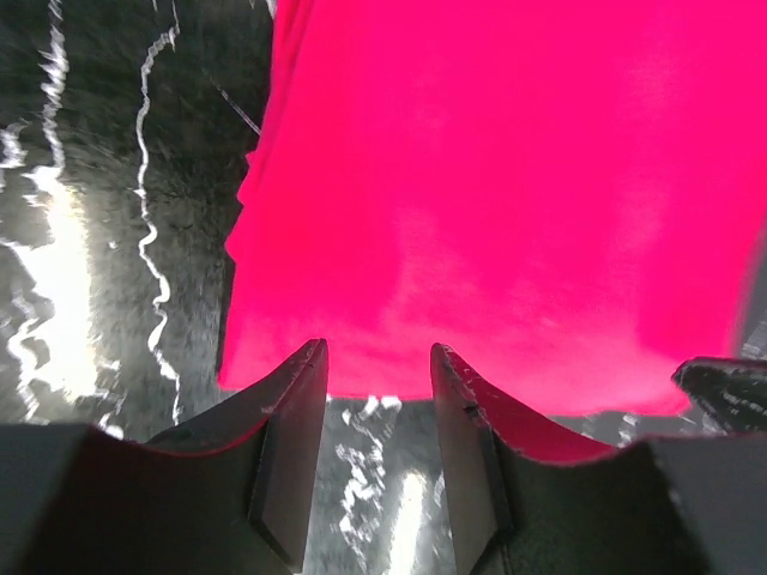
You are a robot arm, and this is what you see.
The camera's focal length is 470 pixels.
Operator: Left of the end effector or right of it, where's the red cloth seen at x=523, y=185?
Robot: Right.
Operator: What's the forward offset of the red cloth from the fingertips along the tool axis? (Unit: millimetres) Roughly is fine.
Robot: 76 millimetres.
